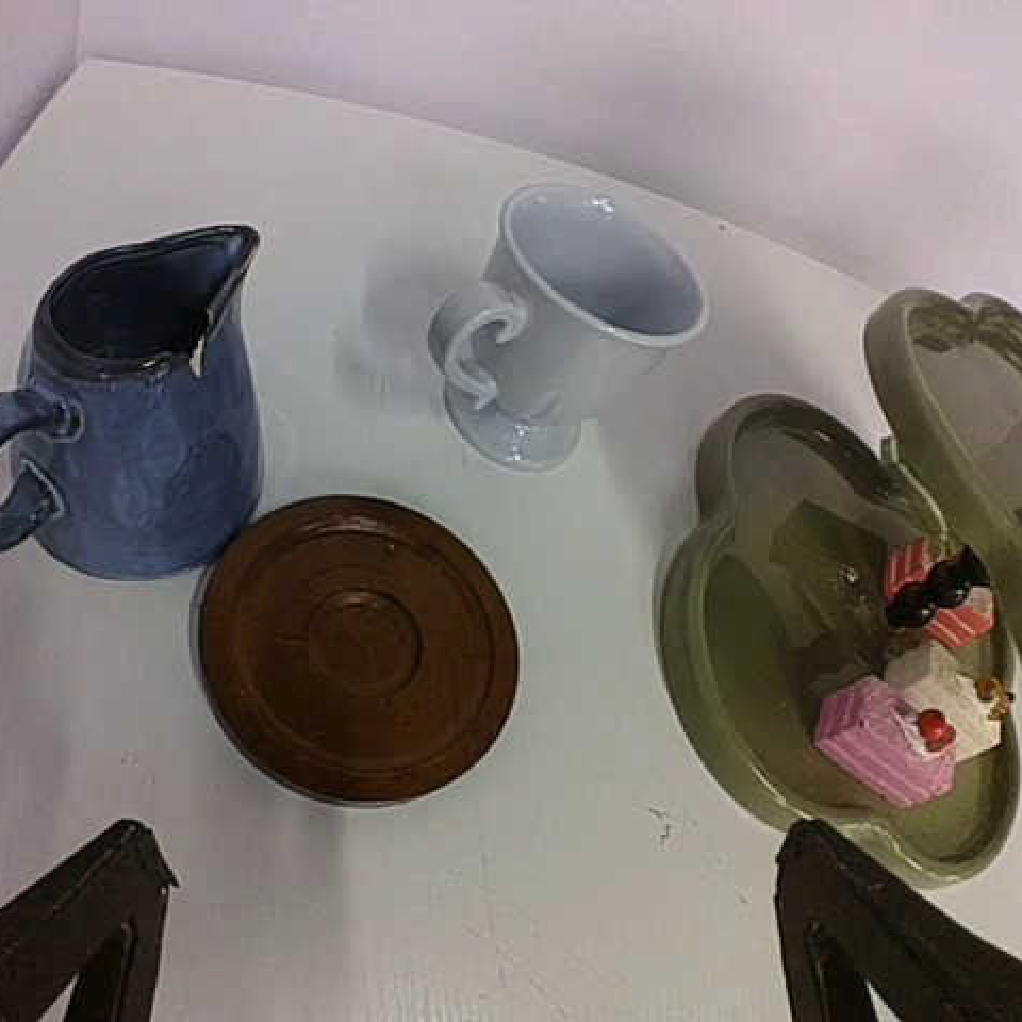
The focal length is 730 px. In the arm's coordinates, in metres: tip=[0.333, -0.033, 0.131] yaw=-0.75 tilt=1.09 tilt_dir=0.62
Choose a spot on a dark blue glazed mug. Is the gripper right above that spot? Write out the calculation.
Dark blue glazed mug: pixel (128, 424)
Going straight down, the gripper lands at: (319, 904)
Error right in the image ≈ -0.077 m
Error up in the image ≈ 0.110 m
Image right, in the arm's axes = (cos(yaw), sin(yaw)) = (cos(-0.75), sin(-0.75)) = (0.732, -0.682)
Image up, in the arm's axes = (-sin(yaw), cos(yaw)) = (0.682, 0.732)
Move = error right × image right + error up × image up = -0.077 × (0.732, -0.682) + 0.110 × (0.682, 0.732) = (0.019, 0.133) m
Goal = tip + move = (0.333, -0.033) + (0.019, 0.133) = (0.352, 0.100) m
Distance to move = √(0.019² + 0.133²) = 0.134 m
Lined up (within 0.02 m)? 0.134 ≥ 0.02, so no
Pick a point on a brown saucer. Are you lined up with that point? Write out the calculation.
Brown saucer: pixel (356, 633)
Going straight down, the gripper lands at: (319, 904)
Error right in the image ≈ 0.003 m
Error up in the image ≈ 0.090 m
Image right, in the arm's axes = (cos(yaw), sin(yaw)) = (cos(-0.75), sin(-0.75)) = (0.732, -0.682)
Image up, in the arm's axes = (-sin(yaw), cos(yaw)) = (0.682, 0.732)
Move = error right × image right + error up × image up = 0.003 × (0.732, -0.682) + 0.090 × (0.682, 0.732) = (0.064, 0.064) m
Goal = tip + move = (0.333, -0.033) + (0.064, 0.064) = (0.397, 0.031) m
Distance to move = √(0.064² + 0.064²) = 0.091 m
Lined up (within 0.02 m)? 0.091 ≥ 0.02, so no
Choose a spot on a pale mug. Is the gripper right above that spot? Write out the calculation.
Pale mug: pixel (561, 367)
Going straight down, the gripper lands at: (319, 904)
Error right in the image ≈ 0.054 m
Error up in the image ≈ 0.174 m
Image right, in the arm's axes = (cos(yaw), sin(yaw)) = (cos(-0.75), sin(-0.75)) = (0.732, -0.682)
Image up, in the arm's axes = (-sin(yaw), cos(yaw)) = (0.682, 0.732)
Move = error right × image right + error up × image up = 0.054 × (0.732, -0.682) + 0.174 × (0.682, 0.732) = (0.158, 0.091) m
Goal = tip + move = (0.333, -0.033) + (0.158, 0.091) = (0.491, 0.058) m
Distance to move = √(0.158² + 0.091²) = 0.182 m
Lined up (within 0.02 m)? 0.182 ≥ 0.02, so no
